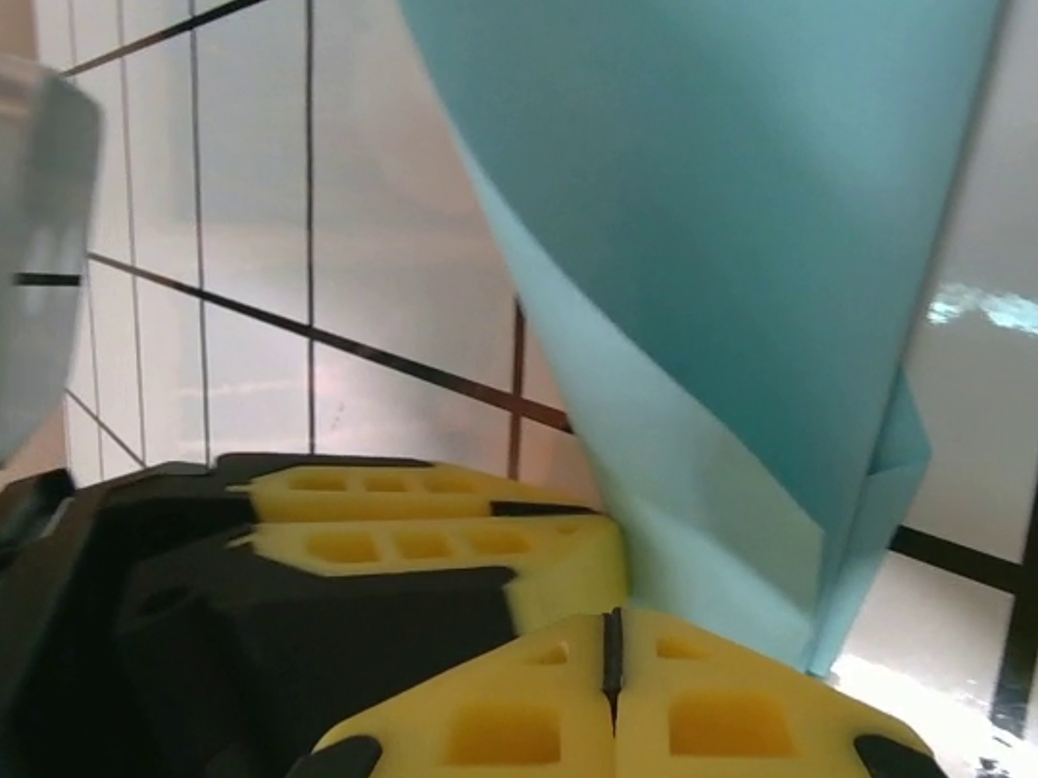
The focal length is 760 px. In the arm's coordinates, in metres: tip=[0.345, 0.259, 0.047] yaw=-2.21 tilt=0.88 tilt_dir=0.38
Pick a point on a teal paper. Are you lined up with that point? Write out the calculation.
Teal paper: at (710, 100)
Going straight down, the gripper lands at: (766, 592)
Error right in the image ≈ -0.008 m
Error up in the image ≈ 0.075 m
Image right, in the arm's axes = (cos(yaw), sin(yaw)) = (cos(-2.21), sin(-2.21)) = (-0.597, -0.803)
Image up, in the arm's axes = (-sin(yaw), cos(yaw)) = (0.803, -0.597)
Move = error right × image right + error up × image up = -0.008 × (-0.597, -0.803) + 0.075 × (0.803, -0.597) = (0.065, -0.038) m
Target = tip + move = (0.345, 0.259) + (0.065, -0.038) = (0.410, 0.221) m
Distance to move = √(0.065² + (-0.038)²) = 0.075 m
Lined up (within 0.02 m)? 0.075 ≥ 0.02, so no
